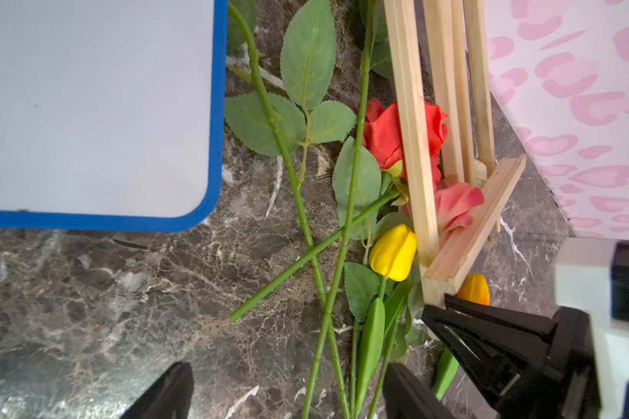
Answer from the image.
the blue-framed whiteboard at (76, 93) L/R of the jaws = Left
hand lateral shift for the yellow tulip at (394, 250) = 89 millimetres to the right
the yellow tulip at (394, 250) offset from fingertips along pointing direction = 122 millimetres
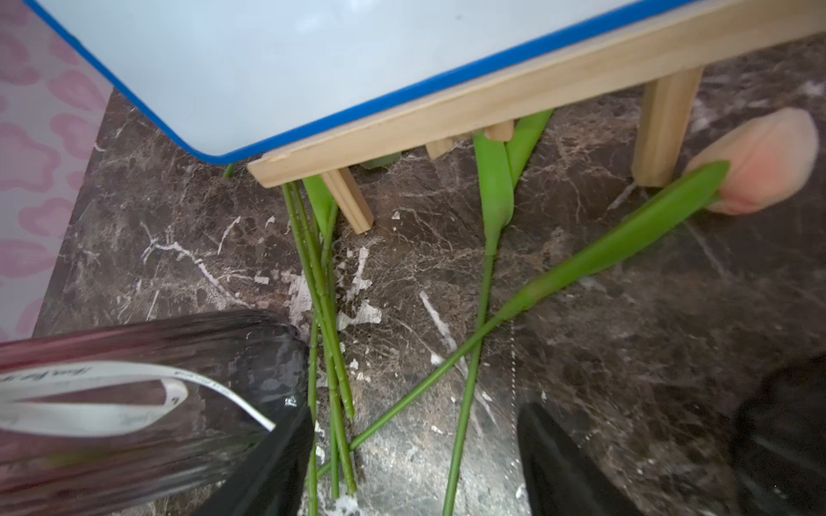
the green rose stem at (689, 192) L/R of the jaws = Right
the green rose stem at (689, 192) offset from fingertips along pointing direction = 65 millimetres
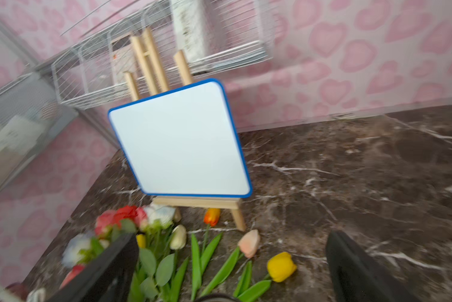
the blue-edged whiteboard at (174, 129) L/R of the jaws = Left
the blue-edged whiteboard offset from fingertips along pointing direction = 257 millimetres
